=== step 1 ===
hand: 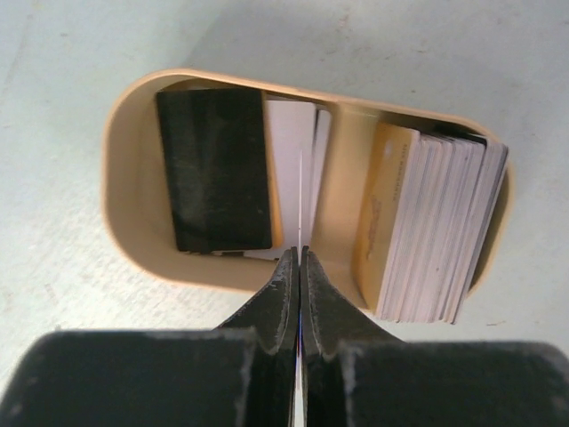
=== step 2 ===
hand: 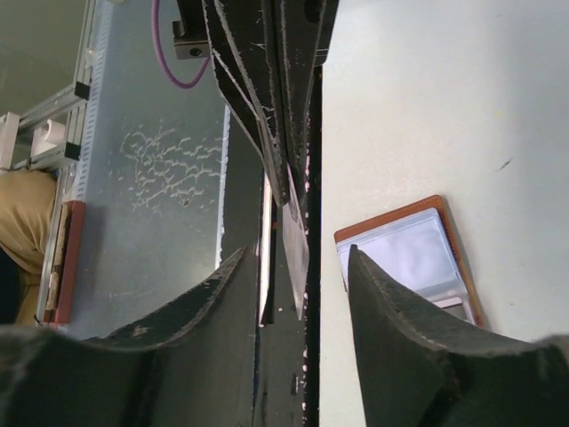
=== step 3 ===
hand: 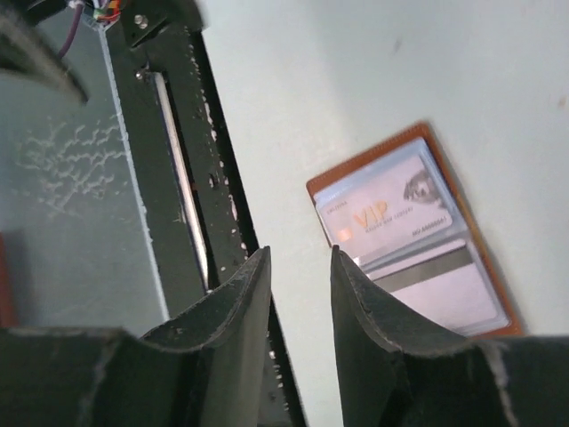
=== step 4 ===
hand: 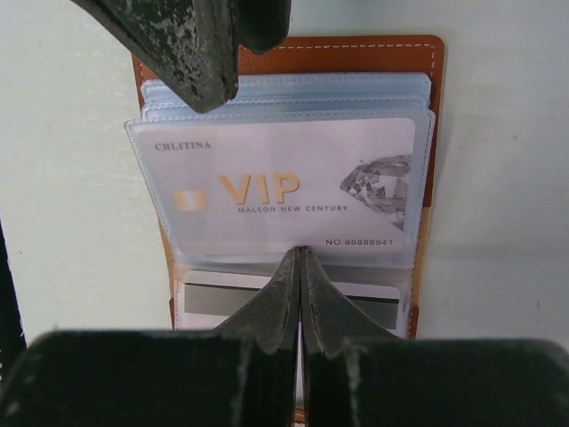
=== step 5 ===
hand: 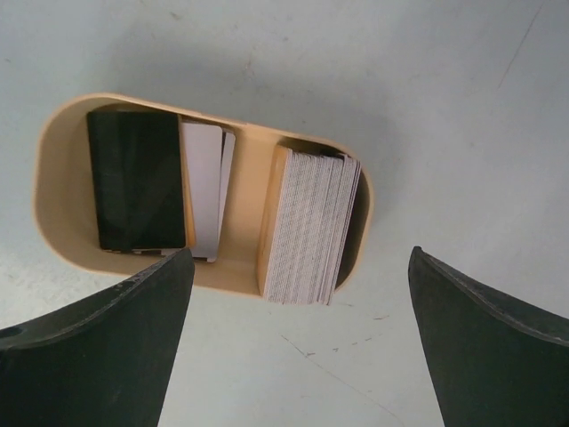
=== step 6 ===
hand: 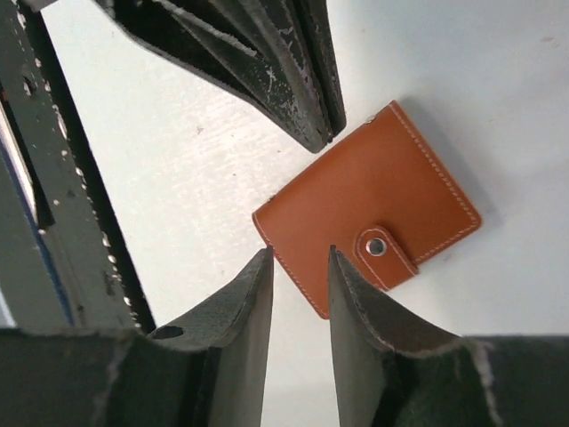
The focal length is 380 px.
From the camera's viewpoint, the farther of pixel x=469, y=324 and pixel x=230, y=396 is pixel x=469, y=324.
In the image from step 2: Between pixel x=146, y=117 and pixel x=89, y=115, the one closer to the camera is pixel x=146, y=117.
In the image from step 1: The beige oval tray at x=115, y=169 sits 18.7 centimeters from the camera.
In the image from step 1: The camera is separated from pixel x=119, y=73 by 20.3 centimeters.
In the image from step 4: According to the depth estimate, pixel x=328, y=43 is 12.6 centimeters from the camera.
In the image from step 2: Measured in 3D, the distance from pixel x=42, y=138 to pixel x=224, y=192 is 55.7 centimeters.
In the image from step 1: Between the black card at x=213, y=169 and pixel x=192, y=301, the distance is 9.1 centimeters.
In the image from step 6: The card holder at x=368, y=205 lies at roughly 20.2 centimeters from the camera.
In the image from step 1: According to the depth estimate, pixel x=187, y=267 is 20.2 centimeters from the camera.
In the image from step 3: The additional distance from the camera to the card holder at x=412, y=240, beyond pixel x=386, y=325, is 18.5 centimeters.
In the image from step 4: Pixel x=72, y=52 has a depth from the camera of 13.9 centimeters.
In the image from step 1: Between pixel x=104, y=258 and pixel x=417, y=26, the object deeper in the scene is pixel x=104, y=258.
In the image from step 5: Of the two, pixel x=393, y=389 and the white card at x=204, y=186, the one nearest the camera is the white card at x=204, y=186.
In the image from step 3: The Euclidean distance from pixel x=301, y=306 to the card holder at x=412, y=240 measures 11.4 centimeters.
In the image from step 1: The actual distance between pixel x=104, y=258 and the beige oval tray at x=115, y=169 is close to 7.5 centimeters.
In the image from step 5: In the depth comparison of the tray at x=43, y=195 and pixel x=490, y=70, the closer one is the tray at x=43, y=195.
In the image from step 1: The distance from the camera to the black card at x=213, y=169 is 20.1 centimeters.
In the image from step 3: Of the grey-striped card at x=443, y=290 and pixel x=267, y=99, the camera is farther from pixel x=267, y=99.
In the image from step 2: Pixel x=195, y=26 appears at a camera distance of 18.9 centimeters.
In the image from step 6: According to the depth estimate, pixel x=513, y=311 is 20.6 centimeters from the camera.
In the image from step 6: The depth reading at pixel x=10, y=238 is 31.1 centimeters.
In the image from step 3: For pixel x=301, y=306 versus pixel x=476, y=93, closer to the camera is pixel x=476, y=93.
